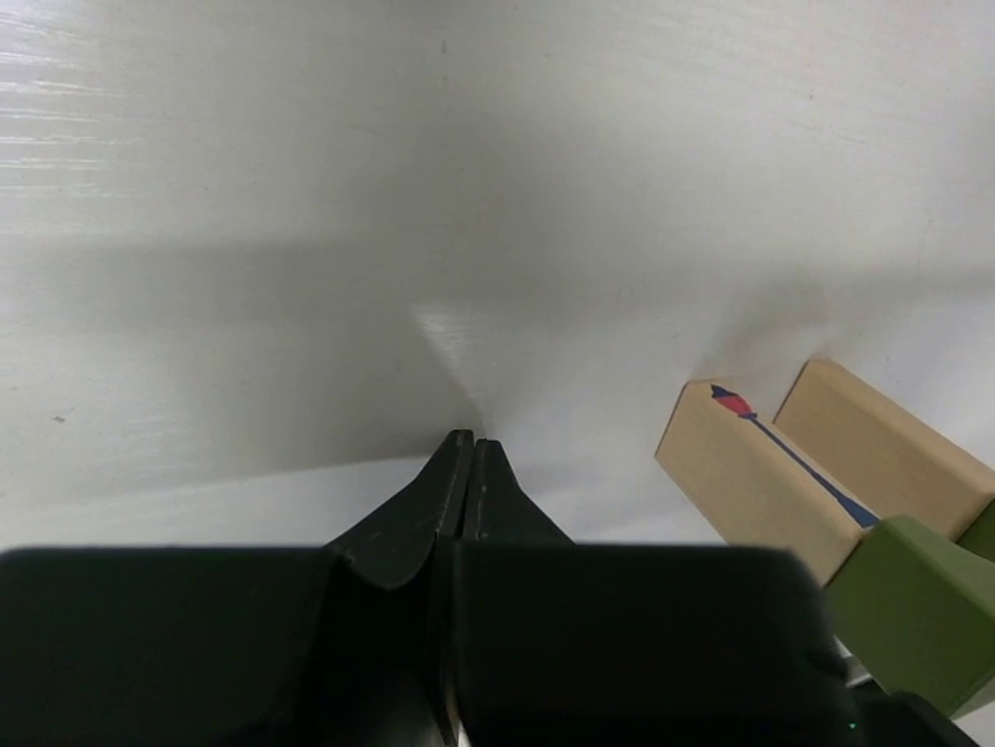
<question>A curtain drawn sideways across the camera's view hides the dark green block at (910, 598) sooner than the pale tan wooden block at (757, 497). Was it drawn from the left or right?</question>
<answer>right</answer>
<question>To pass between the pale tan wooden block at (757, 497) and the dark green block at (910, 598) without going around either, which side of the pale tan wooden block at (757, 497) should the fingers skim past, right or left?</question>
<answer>right</answer>
